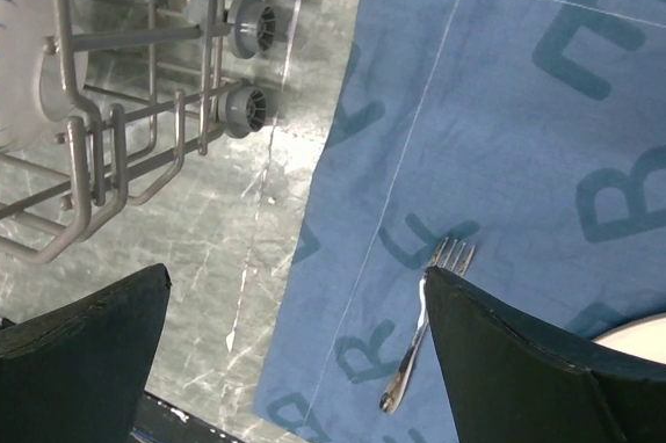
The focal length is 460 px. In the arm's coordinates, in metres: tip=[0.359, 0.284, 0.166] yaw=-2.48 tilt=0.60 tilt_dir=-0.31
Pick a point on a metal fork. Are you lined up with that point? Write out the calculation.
Metal fork: pixel (388, 399)
Going straight down, the gripper lands at: (389, 167)
Gap right in the picture ≈ 0.009 m
Gap up in the picture ≈ -0.182 m
Picture right, in the arm's axes = (cos(yaw), sin(yaw)) = (cos(-2.48), sin(-2.48)) = (-0.789, -0.614)
Picture up, in the arm's axes = (-sin(yaw), cos(yaw)) = (0.614, -0.789)
Move = gap right * picture right + gap up * picture up = 0.009 * (-0.789, -0.614) + (-0.182) * (0.614, -0.789) = (-0.119, 0.138) m
New position = tip + move = (0.359, 0.284) + (-0.119, 0.138) = (0.240, 0.422) m
Length of the move = sqrt((-0.119)^2 + 0.138^2) = 0.182 m
Lined up (within 0.02 m)? 0.182 >= 0.02, so no
